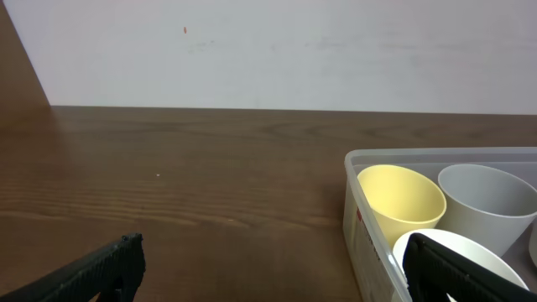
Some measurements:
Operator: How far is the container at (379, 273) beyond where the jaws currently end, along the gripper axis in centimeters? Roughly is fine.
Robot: 6 cm
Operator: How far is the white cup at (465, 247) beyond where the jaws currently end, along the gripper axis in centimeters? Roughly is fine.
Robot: 7 cm
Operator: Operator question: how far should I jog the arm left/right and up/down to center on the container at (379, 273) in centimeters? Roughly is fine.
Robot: Right by 7 cm, then down by 8 cm
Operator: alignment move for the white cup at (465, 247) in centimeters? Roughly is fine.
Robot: Right by 14 cm, then down by 7 cm
